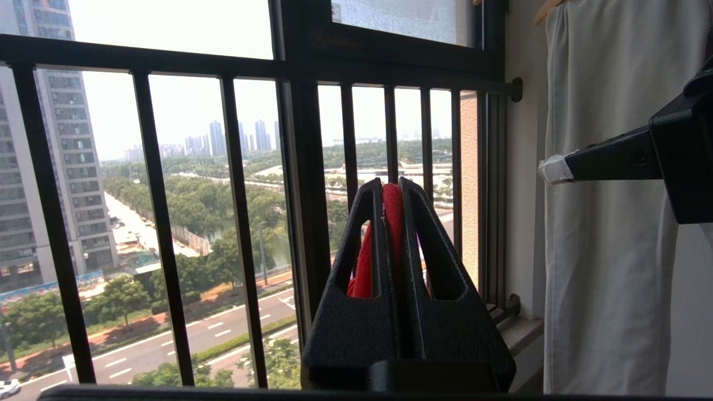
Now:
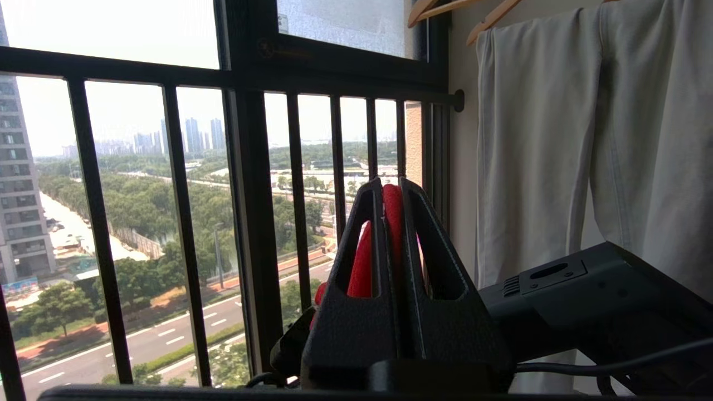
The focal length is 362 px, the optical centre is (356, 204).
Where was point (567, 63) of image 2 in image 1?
[661, 34]
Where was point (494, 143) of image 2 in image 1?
[566, 131]
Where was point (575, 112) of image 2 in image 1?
[670, 91]
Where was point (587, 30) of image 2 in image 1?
out of view
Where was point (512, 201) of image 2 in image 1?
[586, 195]
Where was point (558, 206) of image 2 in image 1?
[645, 200]
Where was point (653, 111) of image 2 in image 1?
out of view
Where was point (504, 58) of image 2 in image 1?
[580, 36]
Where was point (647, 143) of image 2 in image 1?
out of view
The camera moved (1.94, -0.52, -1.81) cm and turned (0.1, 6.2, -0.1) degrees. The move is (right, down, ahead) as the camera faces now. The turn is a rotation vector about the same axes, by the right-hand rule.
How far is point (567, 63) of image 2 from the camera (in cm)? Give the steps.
Same point in image 1: (661, 34)
Lens distortion: small
With the camera's turn undone = (661, 34) rotated by (-0.1, -6.2, 0.1) degrees = (599, 49)
Disparity in x = 599 - 567 = 32 px
Pixels from centre = 599 - 356 = 243 px
Depth = (focal length · move right - pixels from centre · move ahead) / disparity = (362 · 1.94 - 243 · (-1.81)) / 32 = (702.28 - (-439.83)) / 32 = 1142.11 / 32 = 35.7 cm
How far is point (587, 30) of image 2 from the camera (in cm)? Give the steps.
Same point in image 1: out of view, so can't triangulate
Estimated depth ≈ 33.9 cm
